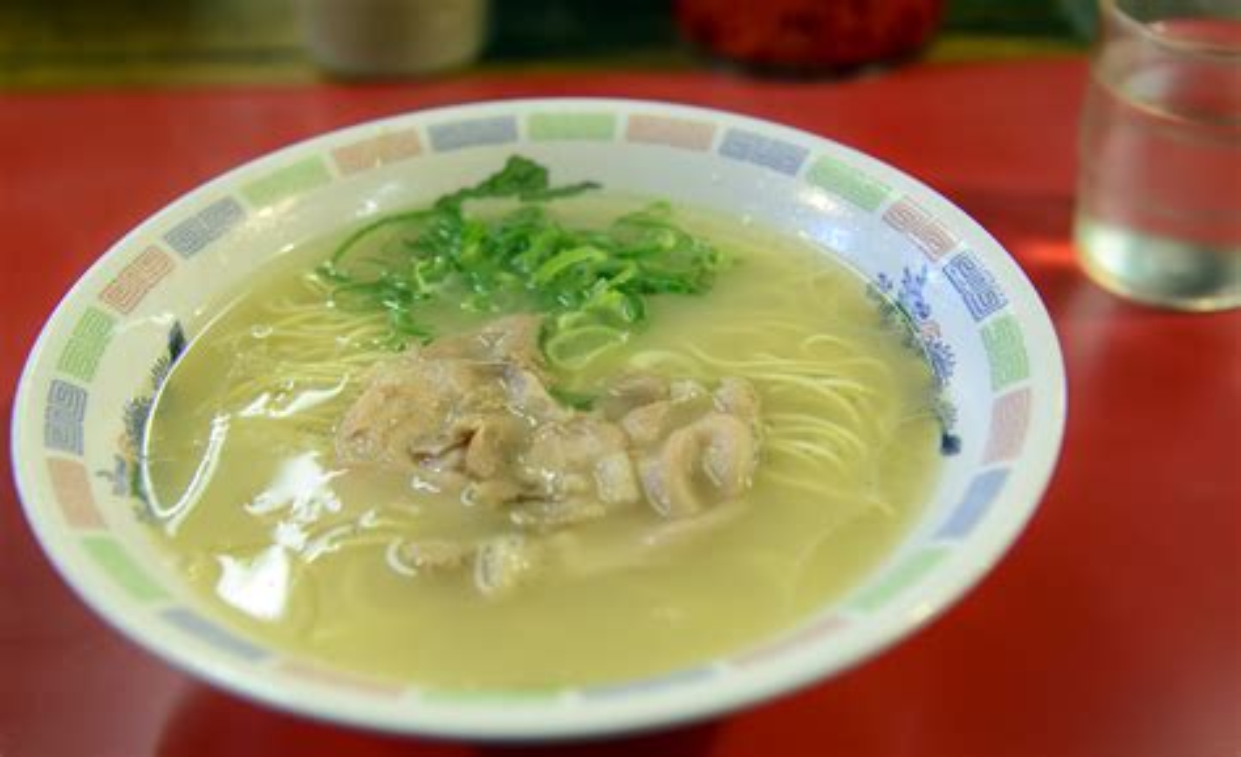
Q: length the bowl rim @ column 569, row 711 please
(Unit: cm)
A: I make the bowl rim @ column 569, row 711 about 18 cm.
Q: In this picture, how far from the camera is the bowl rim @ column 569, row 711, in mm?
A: Approximately 383 mm.
